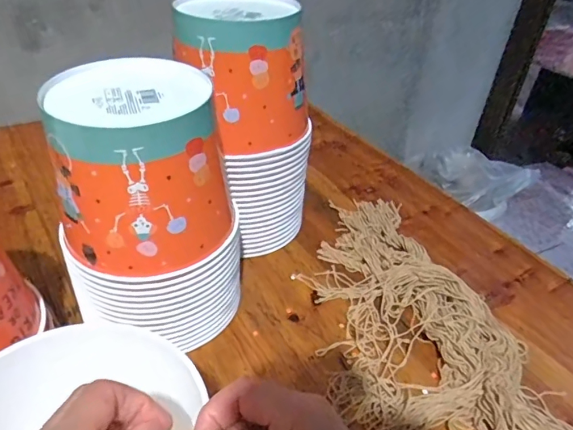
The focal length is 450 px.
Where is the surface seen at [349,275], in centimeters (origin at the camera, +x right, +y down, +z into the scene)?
(7.6, 7.3, 54.5)

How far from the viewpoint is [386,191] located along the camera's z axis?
0.690 m

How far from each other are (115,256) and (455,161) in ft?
3.680

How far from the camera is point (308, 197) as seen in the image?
0.671 metres

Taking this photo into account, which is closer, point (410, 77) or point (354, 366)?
point (354, 366)

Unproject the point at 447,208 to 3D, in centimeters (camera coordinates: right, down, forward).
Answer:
(23.8, -1.0, 66.8)

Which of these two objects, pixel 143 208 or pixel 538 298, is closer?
pixel 143 208

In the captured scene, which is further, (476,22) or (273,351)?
(476,22)

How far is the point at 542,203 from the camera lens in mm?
2169

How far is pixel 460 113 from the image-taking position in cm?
131.8

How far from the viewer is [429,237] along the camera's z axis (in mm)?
617

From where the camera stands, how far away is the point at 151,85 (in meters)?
0.385

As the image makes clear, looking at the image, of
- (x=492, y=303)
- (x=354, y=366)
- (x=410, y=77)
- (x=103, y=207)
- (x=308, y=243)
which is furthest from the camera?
(x=410, y=77)

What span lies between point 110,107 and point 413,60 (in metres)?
1.016

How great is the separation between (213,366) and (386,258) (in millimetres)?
243

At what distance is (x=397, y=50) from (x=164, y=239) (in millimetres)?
1012

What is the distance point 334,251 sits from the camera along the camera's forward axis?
576 mm

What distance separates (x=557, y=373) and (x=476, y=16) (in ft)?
3.473

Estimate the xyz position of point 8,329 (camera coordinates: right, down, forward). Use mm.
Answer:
(-222, 92, 361)

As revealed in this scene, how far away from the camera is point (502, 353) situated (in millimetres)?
454

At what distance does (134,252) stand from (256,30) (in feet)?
0.749

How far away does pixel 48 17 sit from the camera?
74.2 centimetres

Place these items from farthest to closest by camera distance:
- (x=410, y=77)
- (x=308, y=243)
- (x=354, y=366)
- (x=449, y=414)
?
(x=410, y=77), (x=308, y=243), (x=354, y=366), (x=449, y=414)
